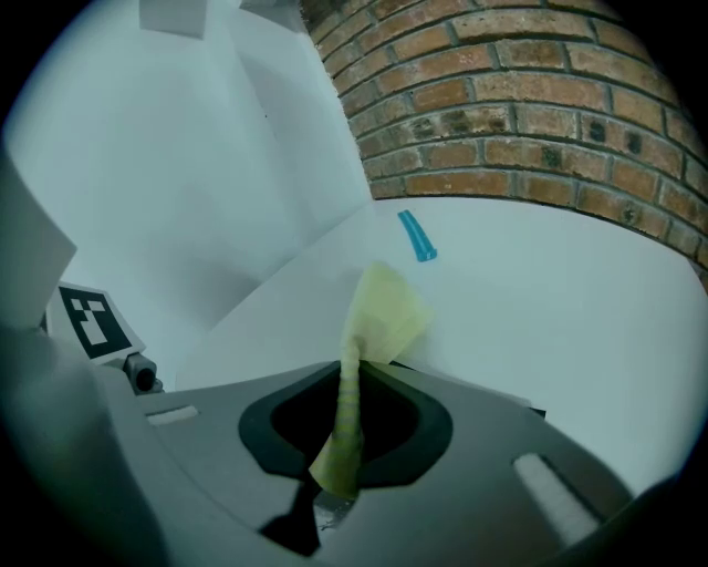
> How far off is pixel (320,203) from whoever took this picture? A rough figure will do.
about 366 millimeters
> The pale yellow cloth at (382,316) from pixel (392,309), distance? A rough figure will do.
about 10 millimeters
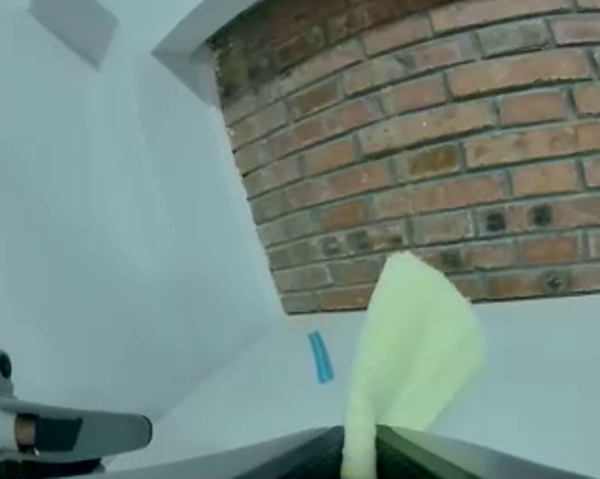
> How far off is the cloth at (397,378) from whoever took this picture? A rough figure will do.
about 103 millimeters
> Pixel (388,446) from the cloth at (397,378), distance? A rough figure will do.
about 33 millimeters
